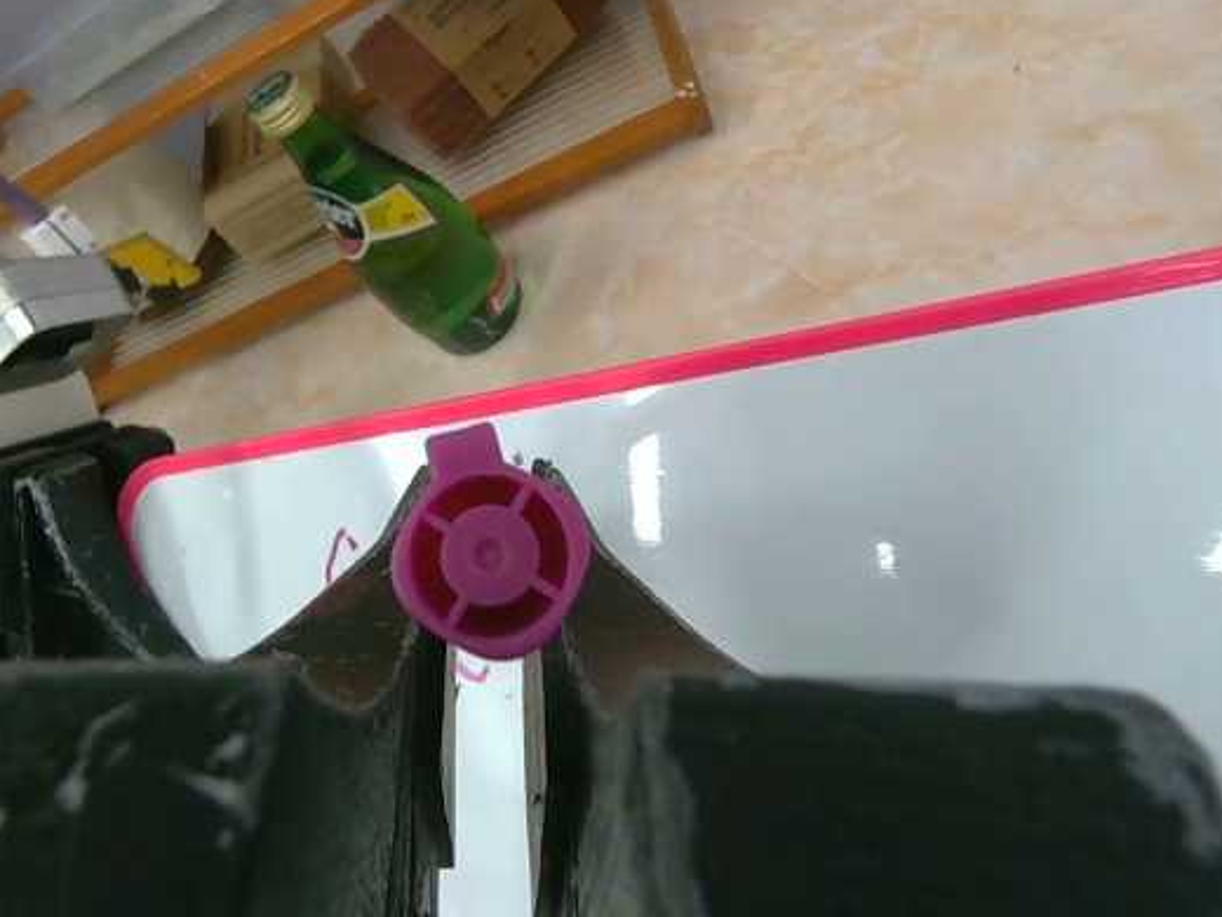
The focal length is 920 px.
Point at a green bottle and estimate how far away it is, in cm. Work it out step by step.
Location: (412, 241)
Edge pixels: (341, 251), (421, 172)
Size in pixels = √((421 - 341)² + (251 - 172)²) = 112 px
Actual size ≈ 5.6 cm
Depth = focal length · actual size / size in pixels = 920 · 5.6 / 112 = 46.0 cm
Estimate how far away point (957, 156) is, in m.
0.440
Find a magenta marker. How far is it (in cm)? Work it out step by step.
Location: (494, 546)
Edge pixels: (462, 648), (518, 468)
Size in pixels = √((518 - 462)² + (648 - 468)²) = 189 px
Actual size ≈ 1.6 cm
Depth = focal length · actual size / size in pixels = 920 · 1.6 / 189 = 7.8 cm
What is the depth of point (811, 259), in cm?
45.1
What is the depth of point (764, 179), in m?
0.491
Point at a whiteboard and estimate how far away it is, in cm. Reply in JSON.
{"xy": [1018, 483], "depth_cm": 17.5}
